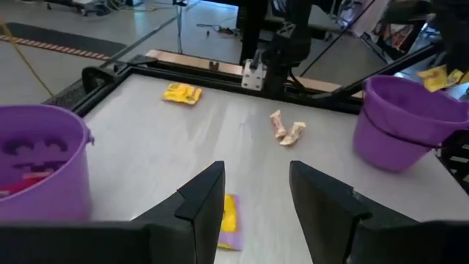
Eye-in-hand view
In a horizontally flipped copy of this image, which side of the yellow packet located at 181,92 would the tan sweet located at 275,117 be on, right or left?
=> left
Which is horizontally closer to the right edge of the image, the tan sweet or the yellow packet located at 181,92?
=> the tan sweet
